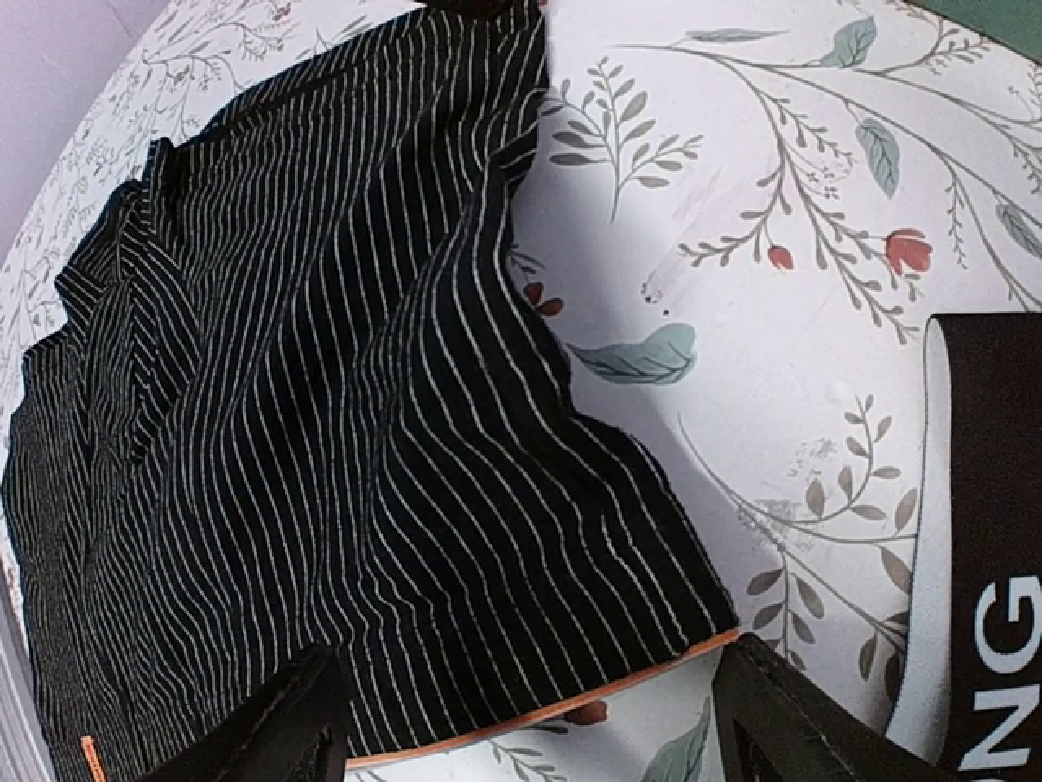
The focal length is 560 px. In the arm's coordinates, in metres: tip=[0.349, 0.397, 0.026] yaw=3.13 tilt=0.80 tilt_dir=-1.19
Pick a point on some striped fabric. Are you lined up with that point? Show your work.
Striped fabric: pixel (298, 430)
Going straight down, the gripper lands at: (544, 663)
Offset right in the picture ≈ -0.070 m
Offset up in the picture ≈ 0.053 m
Picture right, in the arm's axes = (cos(yaw), sin(yaw)) = (cos(3.13), sin(3.13)) = (-1.000, 0.012)
Picture up, in the arm's axes = (-sin(yaw), cos(yaw)) = (-0.012, -1.000)
Move = offset right × picture right + offset up × picture up = -0.070 × (-1.000, 0.012) + 0.053 × (-0.012, -1.000) = (0.069, -0.054) m
Goal = tip + move = (0.349, 0.397) + (0.069, -0.054) = (0.418, 0.343) m
Length of the move = √(0.069² + (-0.054)²) = 0.088 m
Lined up (within 0.02 m)? 0.088 ≥ 0.02, so no
